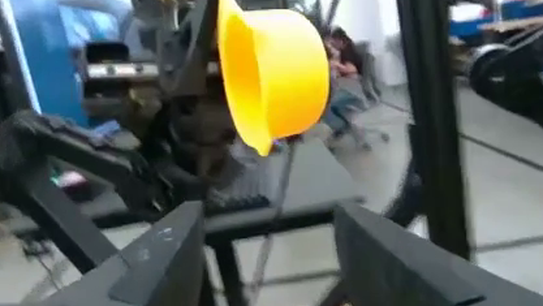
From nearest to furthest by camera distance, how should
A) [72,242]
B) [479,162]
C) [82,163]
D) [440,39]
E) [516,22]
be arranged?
1. [440,39]
2. [82,163]
3. [72,242]
4. [479,162]
5. [516,22]

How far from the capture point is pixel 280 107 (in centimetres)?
21.6

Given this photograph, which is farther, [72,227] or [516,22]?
[516,22]

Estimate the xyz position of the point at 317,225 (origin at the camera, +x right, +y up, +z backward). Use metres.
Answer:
(0.094, -0.154, -0.906)

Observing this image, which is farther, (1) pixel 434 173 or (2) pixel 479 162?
(2) pixel 479 162

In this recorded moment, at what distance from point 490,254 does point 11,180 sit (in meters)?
2.337

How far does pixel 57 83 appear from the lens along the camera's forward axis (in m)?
0.861

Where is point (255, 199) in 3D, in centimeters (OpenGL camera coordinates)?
(-3.7, -10.3, -93.3)

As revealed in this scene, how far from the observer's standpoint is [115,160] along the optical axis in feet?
1.378

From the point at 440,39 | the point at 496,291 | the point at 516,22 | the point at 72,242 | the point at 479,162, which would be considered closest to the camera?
the point at 496,291

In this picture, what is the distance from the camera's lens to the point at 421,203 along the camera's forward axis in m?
0.441

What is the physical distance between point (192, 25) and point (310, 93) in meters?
0.095

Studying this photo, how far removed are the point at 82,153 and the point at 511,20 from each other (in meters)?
5.565

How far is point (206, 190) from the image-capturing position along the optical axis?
39.8 centimetres

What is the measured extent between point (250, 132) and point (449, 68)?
0.815ft

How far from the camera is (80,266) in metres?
0.485

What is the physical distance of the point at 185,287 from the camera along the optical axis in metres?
0.085

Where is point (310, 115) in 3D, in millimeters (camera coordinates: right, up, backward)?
(20, 20, -227)

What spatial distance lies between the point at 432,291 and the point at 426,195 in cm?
39.4

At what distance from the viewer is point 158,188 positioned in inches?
15.46

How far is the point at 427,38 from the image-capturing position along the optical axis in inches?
15.84

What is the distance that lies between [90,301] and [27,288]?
3.293 meters

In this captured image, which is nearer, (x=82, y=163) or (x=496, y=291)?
(x=496, y=291)
